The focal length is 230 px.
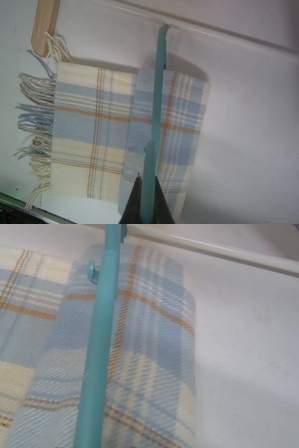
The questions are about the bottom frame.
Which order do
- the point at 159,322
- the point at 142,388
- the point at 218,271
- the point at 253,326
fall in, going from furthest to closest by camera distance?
the point at 218,271 > the point at 253,326 > the point at 159,322 > the point at 142,388

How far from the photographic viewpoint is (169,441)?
5.98 inches

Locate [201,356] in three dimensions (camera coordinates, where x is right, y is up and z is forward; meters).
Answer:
(0.048, -0.019, 0.251)

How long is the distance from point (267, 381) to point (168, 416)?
0.440 feet

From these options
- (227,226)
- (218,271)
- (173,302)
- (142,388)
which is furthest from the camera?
(227,226)

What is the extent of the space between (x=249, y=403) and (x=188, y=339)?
3.00 inches

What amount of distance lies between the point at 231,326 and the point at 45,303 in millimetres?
205

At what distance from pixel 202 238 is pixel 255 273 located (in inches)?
3.52

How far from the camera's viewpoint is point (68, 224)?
1.101 feet

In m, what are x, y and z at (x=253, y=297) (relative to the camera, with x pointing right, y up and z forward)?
(0.122, 0.045, 0.326)

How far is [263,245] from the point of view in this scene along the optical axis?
0.407 meters

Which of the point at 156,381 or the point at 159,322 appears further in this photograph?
the point at 159,322

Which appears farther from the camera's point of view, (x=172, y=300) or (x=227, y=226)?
(x=227, y=226)

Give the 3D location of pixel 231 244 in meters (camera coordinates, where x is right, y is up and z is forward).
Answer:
(0.118, 0.130, 0.389)

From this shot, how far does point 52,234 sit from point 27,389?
0.235 meters

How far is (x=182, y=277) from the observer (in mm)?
252

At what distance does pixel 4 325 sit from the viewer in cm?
20.0

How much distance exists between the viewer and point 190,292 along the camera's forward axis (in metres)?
0.250

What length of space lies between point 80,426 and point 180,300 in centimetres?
17.5

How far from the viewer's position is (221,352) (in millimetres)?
261

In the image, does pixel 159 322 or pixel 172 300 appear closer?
pixel 159 322

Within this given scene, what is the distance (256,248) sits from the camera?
0.396m

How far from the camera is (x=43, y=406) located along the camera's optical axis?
155 mm
